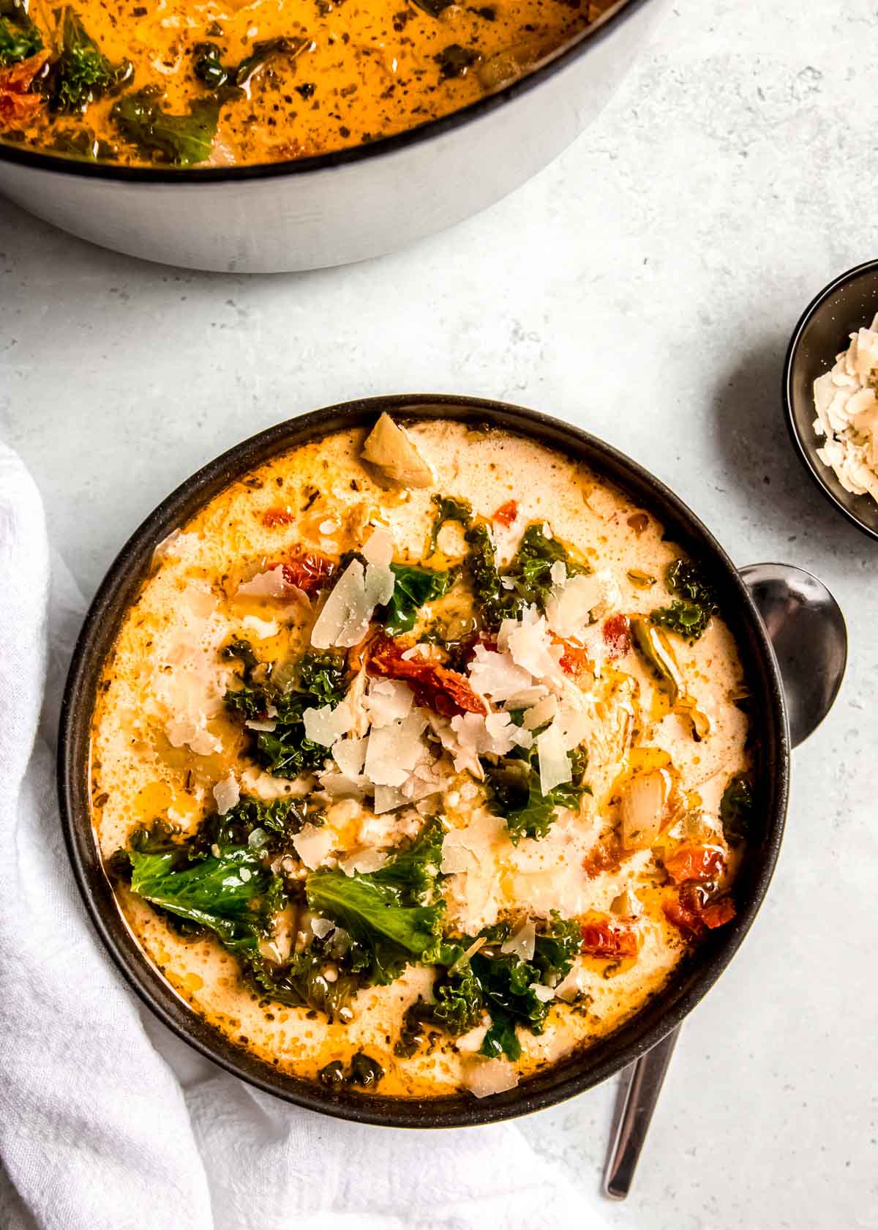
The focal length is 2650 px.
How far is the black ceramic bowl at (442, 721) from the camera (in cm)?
69.0
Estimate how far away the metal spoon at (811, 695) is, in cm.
73.3
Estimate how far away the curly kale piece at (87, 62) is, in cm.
66.1
